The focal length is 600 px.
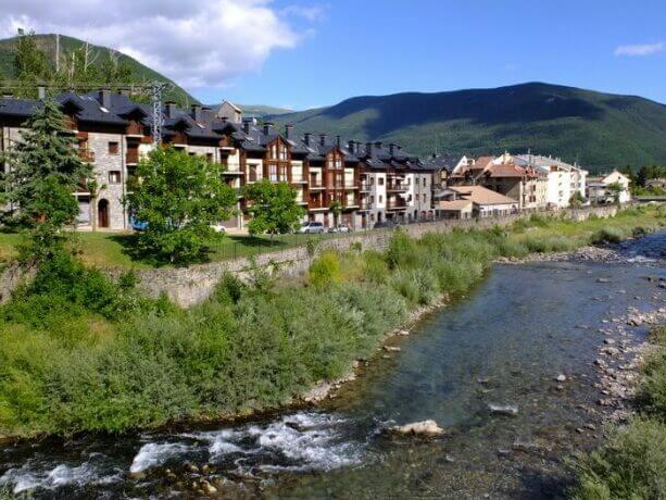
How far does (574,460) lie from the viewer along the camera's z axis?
687 inches

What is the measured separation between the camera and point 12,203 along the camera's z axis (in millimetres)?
33970

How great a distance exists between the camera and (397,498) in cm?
1641

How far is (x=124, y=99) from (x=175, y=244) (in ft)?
70.5

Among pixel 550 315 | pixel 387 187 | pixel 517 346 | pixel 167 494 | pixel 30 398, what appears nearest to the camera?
pixel 167 494

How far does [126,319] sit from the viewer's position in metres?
26.9

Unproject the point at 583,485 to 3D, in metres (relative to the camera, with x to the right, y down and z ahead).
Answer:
(6.17, 5.78, 14.61)

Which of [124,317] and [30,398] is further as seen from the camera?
[124,317]

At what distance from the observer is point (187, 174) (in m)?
32.6

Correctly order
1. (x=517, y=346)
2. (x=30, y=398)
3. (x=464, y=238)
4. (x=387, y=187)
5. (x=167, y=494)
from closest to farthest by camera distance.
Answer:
(x=167, y=494) < (x=30, y=398) < (x=517, y=346) < (x=464, y=238) < (x=387, y=187)

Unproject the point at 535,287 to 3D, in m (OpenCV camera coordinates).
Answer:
(15.97, 2.96, 47.00)

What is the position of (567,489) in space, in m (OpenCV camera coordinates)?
(6.34, 6.47, 16.06)

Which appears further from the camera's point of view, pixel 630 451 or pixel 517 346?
pixel 517 346

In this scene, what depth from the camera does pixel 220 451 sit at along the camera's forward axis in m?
18.9

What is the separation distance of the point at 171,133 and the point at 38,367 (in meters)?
30.2

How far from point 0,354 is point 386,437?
1388 cm

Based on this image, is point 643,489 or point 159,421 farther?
point 159,421

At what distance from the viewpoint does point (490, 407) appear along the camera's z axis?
2241 cm

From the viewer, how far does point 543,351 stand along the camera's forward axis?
29.3 meters

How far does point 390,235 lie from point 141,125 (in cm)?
2171

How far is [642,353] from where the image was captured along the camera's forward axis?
2805cm

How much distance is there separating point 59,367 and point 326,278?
1858cm

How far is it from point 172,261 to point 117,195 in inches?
596
